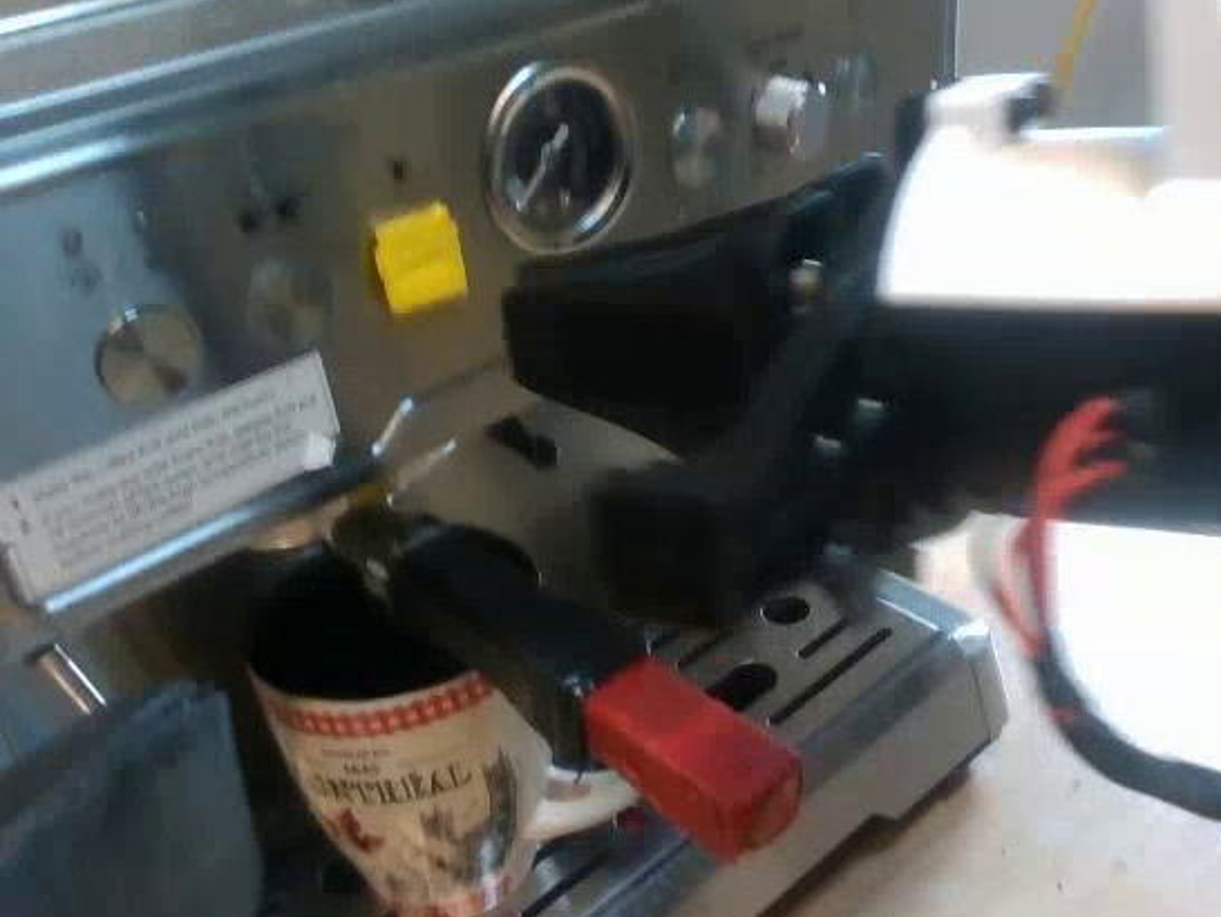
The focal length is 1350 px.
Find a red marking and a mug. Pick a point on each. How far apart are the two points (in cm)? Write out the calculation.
Red marking: at (718, 774), depth ≈ 26.5 cm
Mug: at (430, 781), depth ≈ 36.2 cm
Offset in the image plane ≈ 8.2 cm
Depth offset = 36.2 − 26.5 = 9.7 cm
Straight-line distance = √(offset in the image plane² + depth offset²) = √(8.2² + 9.7²) = 12.7 cm
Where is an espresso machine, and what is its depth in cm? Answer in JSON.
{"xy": [316, 110], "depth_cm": 26.9}
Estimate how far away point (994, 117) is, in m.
0.218
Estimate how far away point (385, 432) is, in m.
0.303
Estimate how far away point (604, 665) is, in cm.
29.0
